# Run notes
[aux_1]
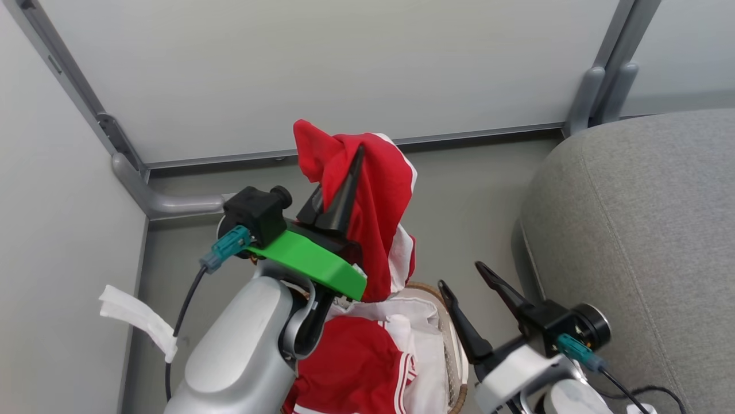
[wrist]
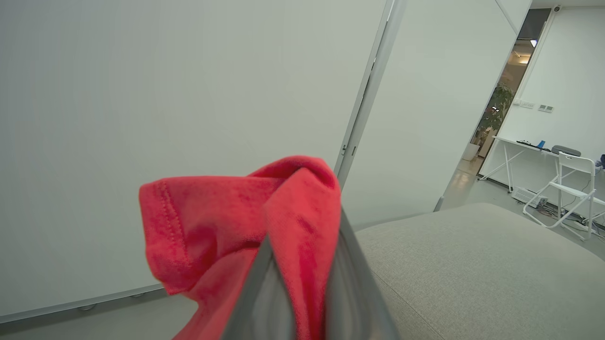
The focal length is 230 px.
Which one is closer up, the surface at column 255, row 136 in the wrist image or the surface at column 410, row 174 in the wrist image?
The closer one is the surface at column 255, row 136 in the wrist image.

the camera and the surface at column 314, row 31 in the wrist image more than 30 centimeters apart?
yes

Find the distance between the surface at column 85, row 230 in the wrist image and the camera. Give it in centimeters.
The camera is 44.3 centimeters from the surface at column 85, row 230 in the wrist image.

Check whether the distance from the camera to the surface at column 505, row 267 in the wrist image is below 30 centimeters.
no

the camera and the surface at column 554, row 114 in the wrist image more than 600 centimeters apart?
no

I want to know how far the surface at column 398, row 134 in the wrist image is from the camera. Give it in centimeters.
It's about 92.3 centimeters away.

